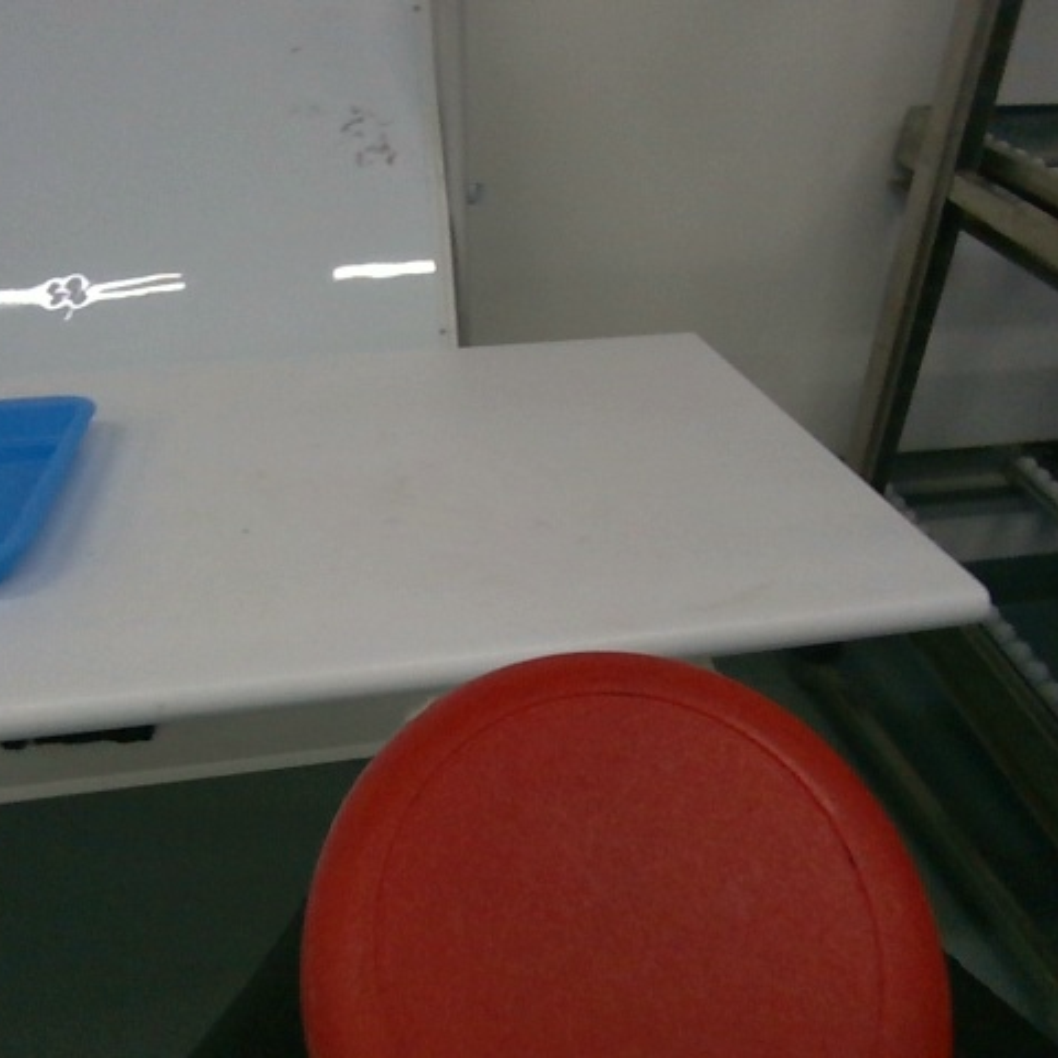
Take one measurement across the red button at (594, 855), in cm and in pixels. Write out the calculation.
Physical size ~ 4.7 cm
Opposite edges: (320, 855), (909, 855)
Size in the image = 909 - 320 = 589 px
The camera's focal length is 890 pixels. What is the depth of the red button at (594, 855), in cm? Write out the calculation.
Depth = focal length * physical size / size in the image = 890 * 4.7 / 589 = 7.1 cm
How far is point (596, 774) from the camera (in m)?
0.071
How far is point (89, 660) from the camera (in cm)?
50.0
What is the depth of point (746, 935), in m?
0.066
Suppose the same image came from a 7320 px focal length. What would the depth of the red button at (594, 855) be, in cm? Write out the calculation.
Depth = focal length * physical size / size in the image = 7320 * 4.7 / 589 = 58.4 cm
